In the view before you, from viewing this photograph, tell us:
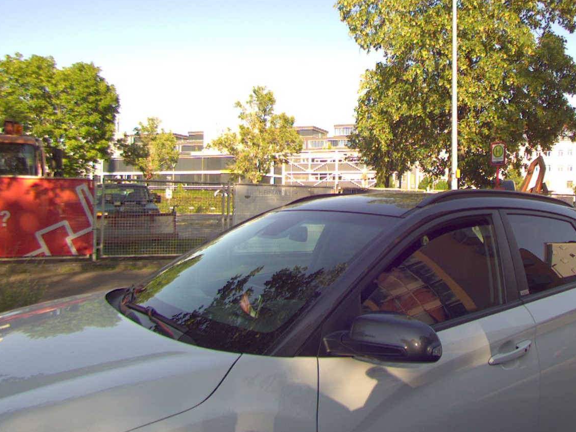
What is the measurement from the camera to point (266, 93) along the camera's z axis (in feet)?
104

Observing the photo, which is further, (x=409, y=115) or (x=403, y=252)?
(x=409, y=115)

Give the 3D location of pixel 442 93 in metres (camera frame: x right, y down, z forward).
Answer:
(5.23, -3.97, 16.38)

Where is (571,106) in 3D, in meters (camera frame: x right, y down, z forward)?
(9.38, -3.47, 15.67)

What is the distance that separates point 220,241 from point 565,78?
14848 millimetres

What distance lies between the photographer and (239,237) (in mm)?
2466

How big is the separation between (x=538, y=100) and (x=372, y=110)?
6.07 metres

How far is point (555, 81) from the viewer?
49.1 feet

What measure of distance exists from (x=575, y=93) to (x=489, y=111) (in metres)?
2.78

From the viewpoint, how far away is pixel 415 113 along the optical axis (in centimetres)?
1595

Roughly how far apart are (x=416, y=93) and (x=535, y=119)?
4.60 meters

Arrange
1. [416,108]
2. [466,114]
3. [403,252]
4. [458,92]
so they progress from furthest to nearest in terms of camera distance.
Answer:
1. [466,114]
2. [416,108]
3. [458,92]
4. [403,252]

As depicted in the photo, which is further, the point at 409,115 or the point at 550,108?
the point at 409,115

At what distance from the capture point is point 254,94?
3156 centimetres

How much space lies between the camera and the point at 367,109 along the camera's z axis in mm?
18553

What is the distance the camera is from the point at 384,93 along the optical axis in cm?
1690

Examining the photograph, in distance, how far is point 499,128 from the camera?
1433 cm

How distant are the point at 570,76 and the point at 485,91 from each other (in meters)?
2.60

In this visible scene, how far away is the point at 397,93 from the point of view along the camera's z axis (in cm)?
1577

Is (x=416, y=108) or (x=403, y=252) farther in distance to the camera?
(x=416, y=108)

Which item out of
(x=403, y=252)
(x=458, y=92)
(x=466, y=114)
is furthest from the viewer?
(x=466, y=114)

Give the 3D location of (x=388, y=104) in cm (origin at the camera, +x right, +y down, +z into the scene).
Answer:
(330, -349, 1599)

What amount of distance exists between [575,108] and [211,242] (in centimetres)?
1662
